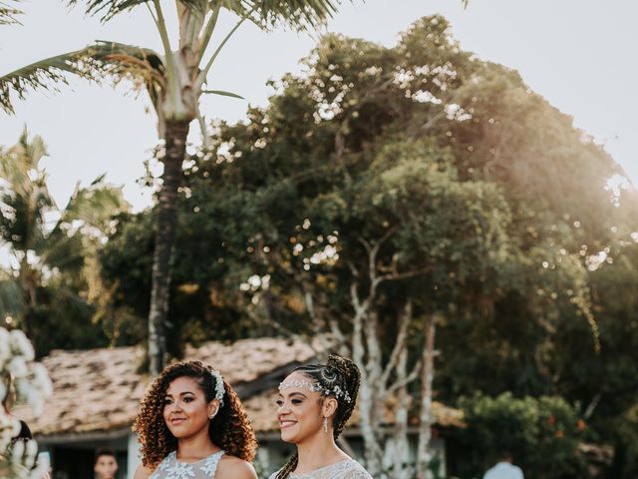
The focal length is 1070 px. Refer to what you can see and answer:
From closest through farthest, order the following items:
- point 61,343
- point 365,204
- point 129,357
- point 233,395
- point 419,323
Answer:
point 233,395 → point 365,204 → point 419,323 → point 129,357 → point 61,343

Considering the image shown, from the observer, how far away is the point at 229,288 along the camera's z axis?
2027cm

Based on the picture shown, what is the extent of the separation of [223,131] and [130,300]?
13.1 feet

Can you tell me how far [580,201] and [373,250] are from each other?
4.23m

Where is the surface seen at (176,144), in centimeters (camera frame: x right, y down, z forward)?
(-216, -145, 1623)

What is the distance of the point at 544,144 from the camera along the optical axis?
69.2 ft

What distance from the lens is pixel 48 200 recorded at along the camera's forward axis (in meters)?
24.9

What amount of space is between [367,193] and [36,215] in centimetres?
898

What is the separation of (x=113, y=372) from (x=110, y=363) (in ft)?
4.72

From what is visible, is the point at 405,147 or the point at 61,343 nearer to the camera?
the point at 405,147

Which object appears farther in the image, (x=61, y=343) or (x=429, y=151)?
(x=61, y=343)

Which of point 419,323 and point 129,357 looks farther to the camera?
point 129,357

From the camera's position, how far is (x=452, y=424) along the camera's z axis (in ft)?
91.2

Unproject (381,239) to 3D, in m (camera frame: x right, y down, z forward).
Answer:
(1.20, -0.01, 20.62)

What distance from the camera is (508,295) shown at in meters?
22.5

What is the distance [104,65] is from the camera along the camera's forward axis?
14414 mm

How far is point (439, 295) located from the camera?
21266 mm

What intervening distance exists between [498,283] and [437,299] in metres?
2.07

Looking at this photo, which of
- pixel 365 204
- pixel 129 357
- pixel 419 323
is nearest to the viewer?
pixel 365 204

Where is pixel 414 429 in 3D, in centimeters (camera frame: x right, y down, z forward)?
(229, 458, 2575)

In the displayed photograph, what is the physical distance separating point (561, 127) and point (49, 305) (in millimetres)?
14781

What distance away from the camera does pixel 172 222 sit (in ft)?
55.4

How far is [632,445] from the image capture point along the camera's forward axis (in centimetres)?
3209
